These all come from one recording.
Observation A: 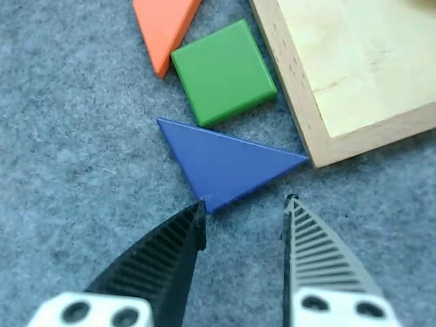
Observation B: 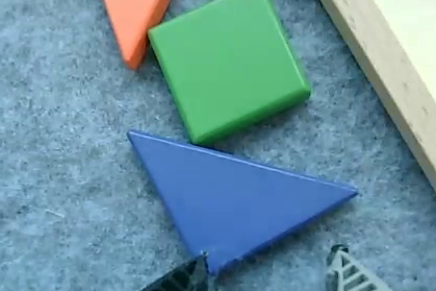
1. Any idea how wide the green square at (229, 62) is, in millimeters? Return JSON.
{"value_mm": 34}
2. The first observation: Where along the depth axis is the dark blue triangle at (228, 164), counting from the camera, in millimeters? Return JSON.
{"value_mm": 123}
